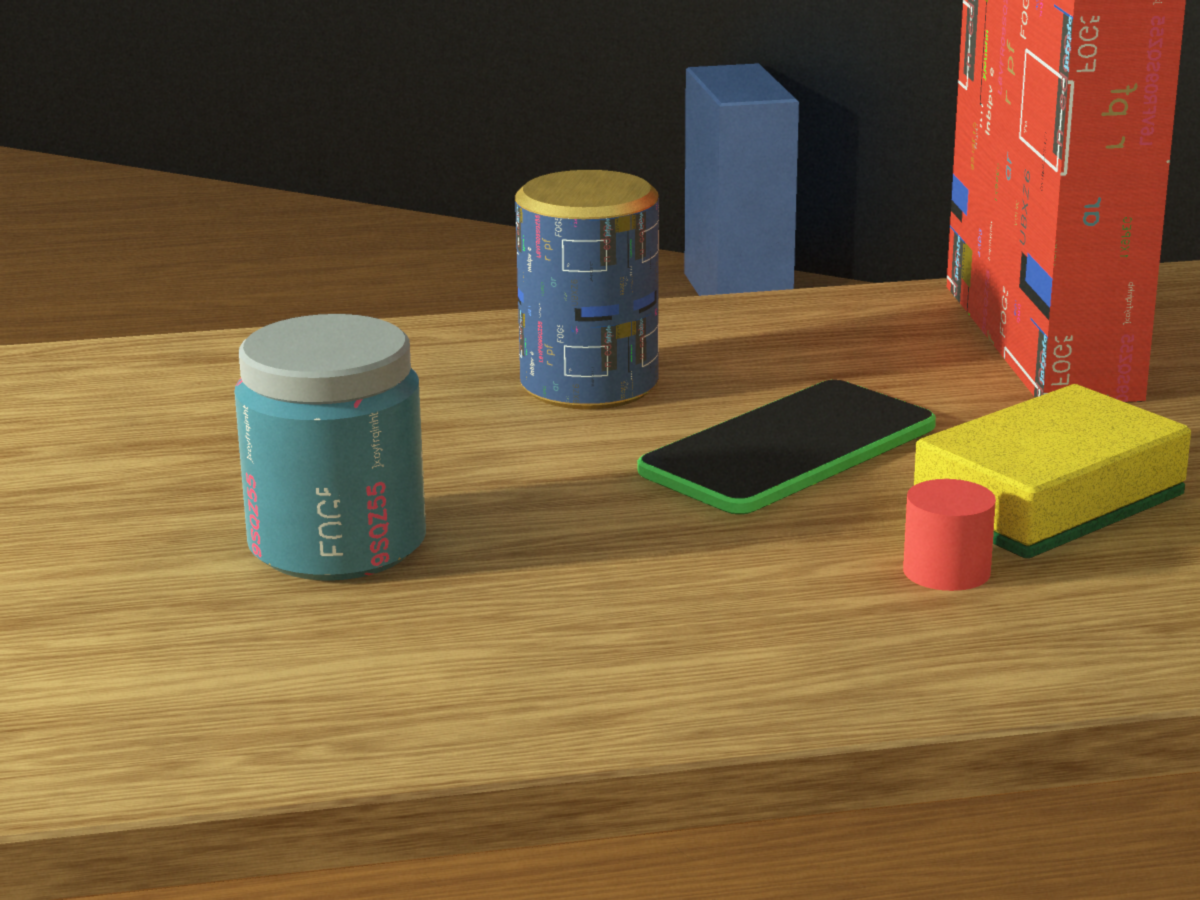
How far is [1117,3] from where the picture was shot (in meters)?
1.036

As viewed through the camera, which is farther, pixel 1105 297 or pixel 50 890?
pixel 1105 297

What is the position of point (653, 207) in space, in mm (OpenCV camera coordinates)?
(27, -124, 1098)

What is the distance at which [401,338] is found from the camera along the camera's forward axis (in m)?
0.942

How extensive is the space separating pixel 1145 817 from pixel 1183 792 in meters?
0.066

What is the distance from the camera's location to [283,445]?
91.8 centimetres

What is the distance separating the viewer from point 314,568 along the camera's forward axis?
3.080 feet

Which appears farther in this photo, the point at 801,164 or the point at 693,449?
the point at 801,164

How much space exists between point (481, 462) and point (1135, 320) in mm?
344

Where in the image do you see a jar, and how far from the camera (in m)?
(330, 446), 0.915 m

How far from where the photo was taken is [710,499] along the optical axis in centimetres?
101.0

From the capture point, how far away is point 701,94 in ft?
11.157

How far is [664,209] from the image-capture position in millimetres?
3740

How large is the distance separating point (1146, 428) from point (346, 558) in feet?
1.236

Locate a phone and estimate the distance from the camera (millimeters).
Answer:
(785, 446), 1056 millimeters

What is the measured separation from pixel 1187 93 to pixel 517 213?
2.366 m

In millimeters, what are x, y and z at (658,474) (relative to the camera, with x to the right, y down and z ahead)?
(28, 12, 1032)

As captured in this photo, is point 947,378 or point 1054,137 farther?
point 947,378

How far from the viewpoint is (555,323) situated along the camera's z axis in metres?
1.103
